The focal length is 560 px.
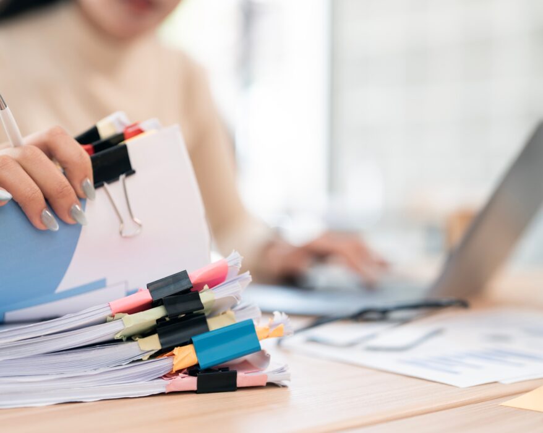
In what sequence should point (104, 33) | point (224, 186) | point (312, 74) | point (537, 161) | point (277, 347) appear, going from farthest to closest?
point (312, 74) > point (224, 186) > point (104, 33) > point (537, 161) > point (277, 347)

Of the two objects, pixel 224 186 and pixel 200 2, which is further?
pixel 200 2

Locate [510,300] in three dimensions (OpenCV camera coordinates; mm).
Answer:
(388, 137, 902)

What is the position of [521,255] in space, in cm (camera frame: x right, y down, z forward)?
(158, 24, 351)

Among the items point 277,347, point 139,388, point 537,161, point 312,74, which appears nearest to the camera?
point 139,388

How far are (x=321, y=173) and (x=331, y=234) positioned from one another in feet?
12.1

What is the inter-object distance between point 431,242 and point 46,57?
3.31 metres

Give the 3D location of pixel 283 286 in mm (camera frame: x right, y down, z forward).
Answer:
(23, 135, 1075)

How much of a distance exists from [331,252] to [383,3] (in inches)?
147

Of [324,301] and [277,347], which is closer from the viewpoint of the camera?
[277,347]

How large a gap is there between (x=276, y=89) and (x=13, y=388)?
4.55 m

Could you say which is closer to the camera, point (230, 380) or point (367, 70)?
point (230, 380)

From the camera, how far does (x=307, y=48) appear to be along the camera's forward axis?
4691 millimetres

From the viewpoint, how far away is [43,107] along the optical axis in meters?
1.01

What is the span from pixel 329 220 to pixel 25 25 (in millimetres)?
2293

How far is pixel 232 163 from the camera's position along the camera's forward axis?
147 cm

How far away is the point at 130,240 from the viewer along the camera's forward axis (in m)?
0.43

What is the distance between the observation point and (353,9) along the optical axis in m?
4.52

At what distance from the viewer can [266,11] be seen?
15.2 feet

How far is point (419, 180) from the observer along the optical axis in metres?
4.12

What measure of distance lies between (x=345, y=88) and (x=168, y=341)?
14.4 feet

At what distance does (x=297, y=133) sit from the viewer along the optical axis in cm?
477

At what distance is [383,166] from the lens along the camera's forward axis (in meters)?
4.32
